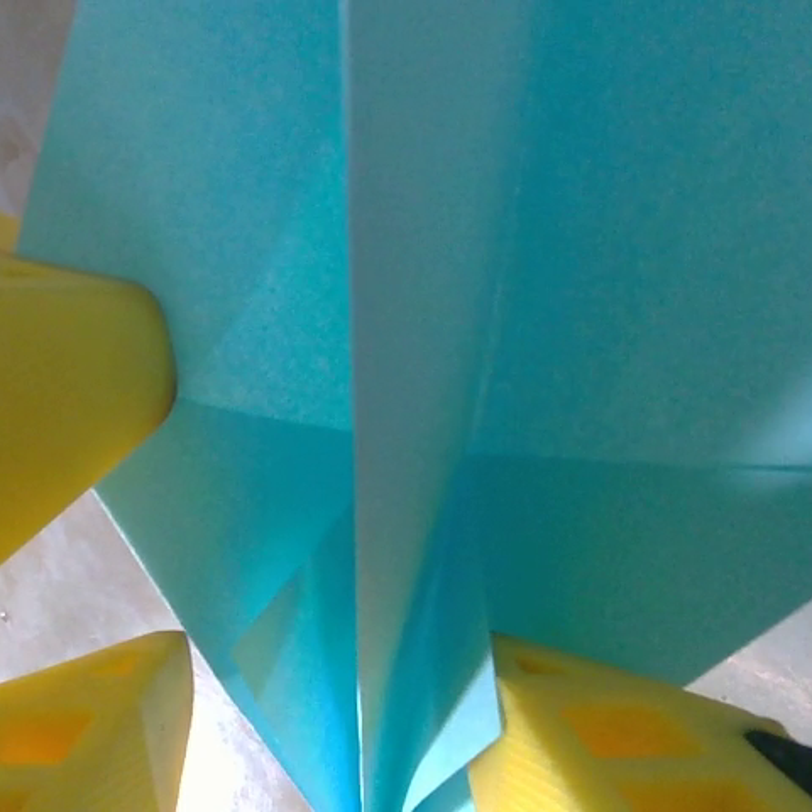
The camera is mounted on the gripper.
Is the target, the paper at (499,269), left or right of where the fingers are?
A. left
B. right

B

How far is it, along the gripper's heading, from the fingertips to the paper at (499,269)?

0.011 m

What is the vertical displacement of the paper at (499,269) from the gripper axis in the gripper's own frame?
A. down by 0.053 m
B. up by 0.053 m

B

